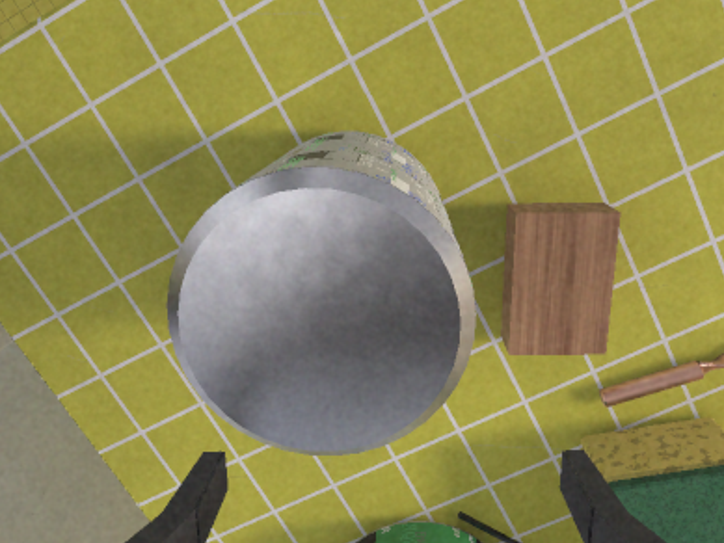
the can at 324,300 range from camera (millimeters) = 144
which nearer the sponge at 687,501 or pixel 131,508 = sponge at 687,501
spatial distance the sponge at 687,501 to the can at 324,300 (millimeters) = 181
pixel 123,237 camera depth (millimeters) = 258
the block at 559,278 distance from viewpoint (millimeters) = 233
estimated depth of pixel 633,19 (millimeters) = 223
pixel 151,426 compared to pixel 103,527, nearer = pixel 151,426
pixel 641,473 depth estimate (millimeters) = 241
